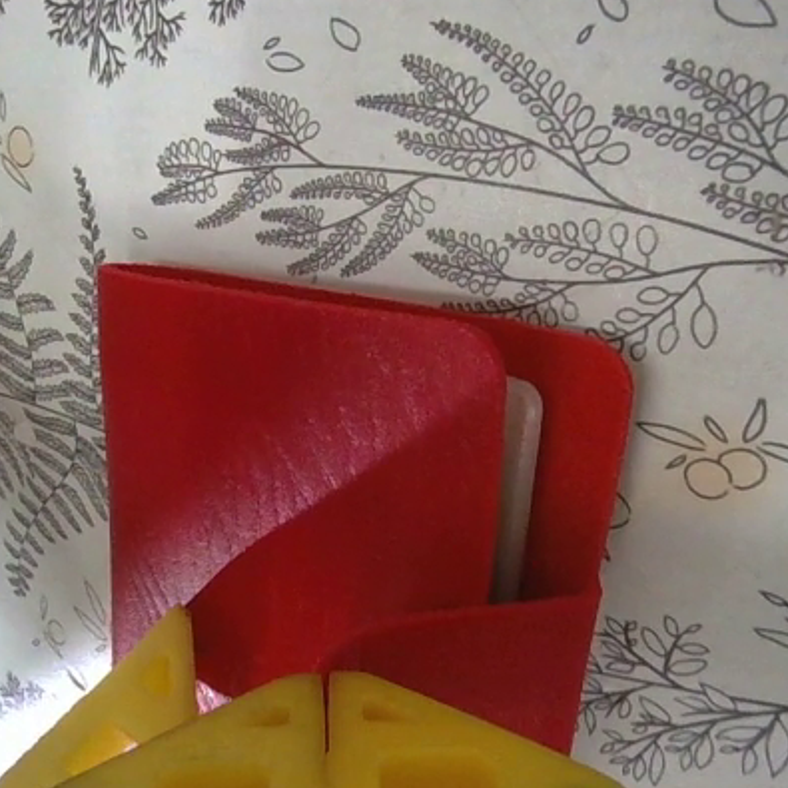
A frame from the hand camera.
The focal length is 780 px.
- tool tip to the red card holder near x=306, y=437: 4 cm
